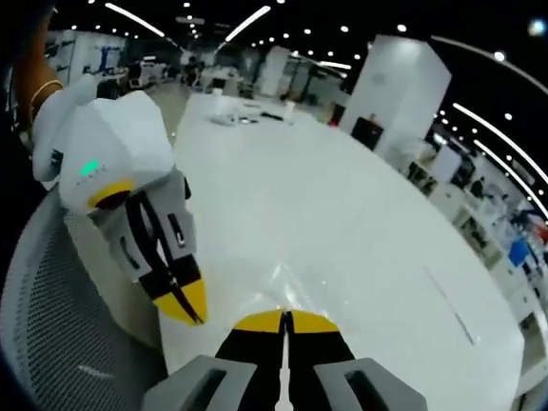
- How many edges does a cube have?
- Twelve edges
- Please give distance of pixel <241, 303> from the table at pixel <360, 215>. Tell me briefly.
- Straight line: 0.381 m.
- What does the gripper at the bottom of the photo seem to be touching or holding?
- Something thin, clear and shiny, like plastic
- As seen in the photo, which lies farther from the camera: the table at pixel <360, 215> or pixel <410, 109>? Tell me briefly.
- Pixel <410, 109>, by depth.
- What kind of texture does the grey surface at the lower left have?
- A fine mesh texture
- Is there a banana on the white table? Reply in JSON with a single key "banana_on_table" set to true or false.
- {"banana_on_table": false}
